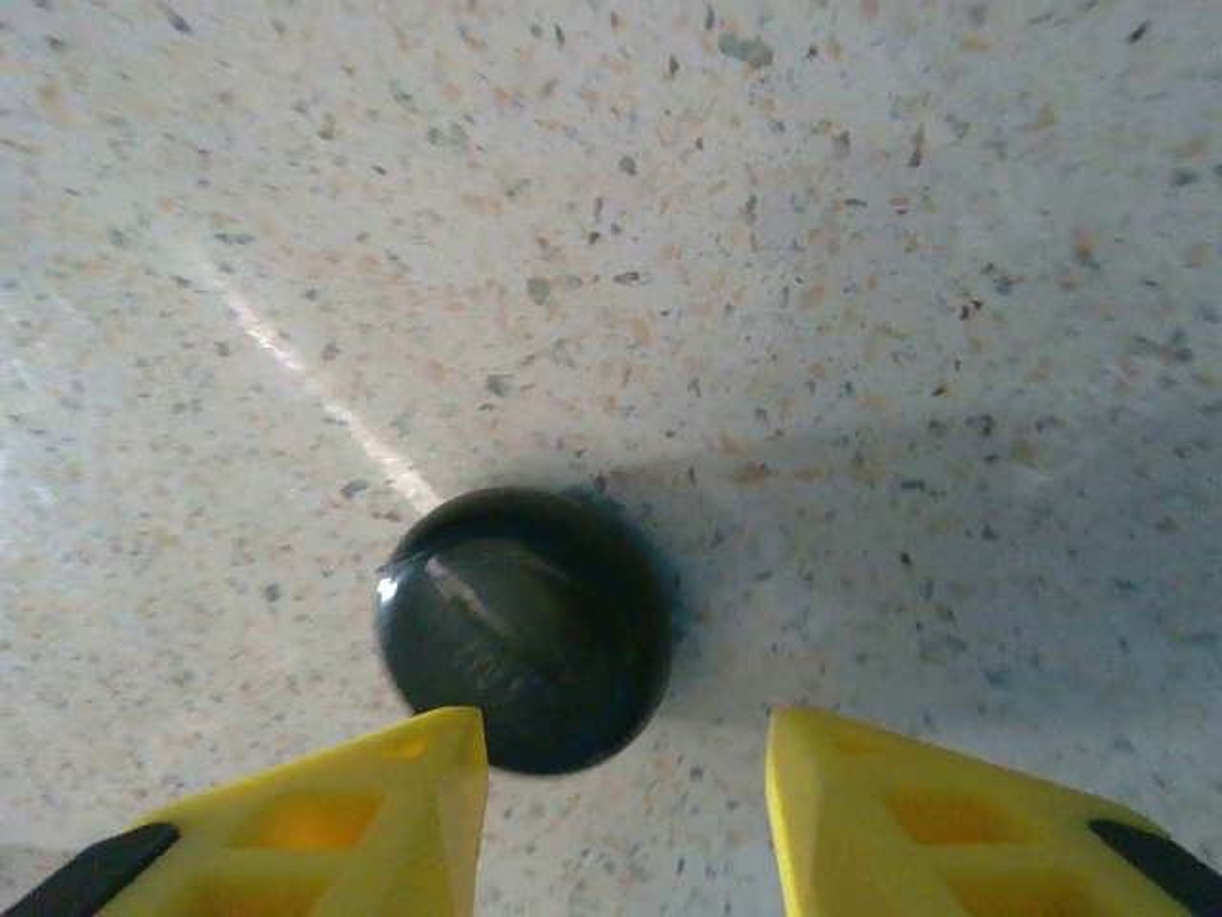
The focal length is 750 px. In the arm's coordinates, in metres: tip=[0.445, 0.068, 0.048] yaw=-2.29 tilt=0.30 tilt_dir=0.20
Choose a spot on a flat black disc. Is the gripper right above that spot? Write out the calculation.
Flat black disc: at (526, 623)
Where the gripper would land: (653, 670)
Gap right in the image ≈ -0.019 m
Gap up in the image ≈ 0.008 m
Image right, in the arm's axes = (cos(yaw), sin(yaw)) = (cos(-2.29), sin(-2.29)) = (-0.659, -0.752)
Image up, in the arm's axes = (-sin(yaw), cos(yaw)) = (0.752, -0.659)
Move = gap right × image right + gap up × image up = -0.019 × (-0.659, -0.752) + 0.008 × (0.752, -0.659) = (0.019, 0.009) m
Target = tip + move = (0.445, 0.068) + (0.019, 0.009) = (0.464, 0.077) m
Distance to move = √(0.019² + 0.009²) = 0.021 m
Lined up (within 0.02 m)? 0.021 ≥ 0.02, so no
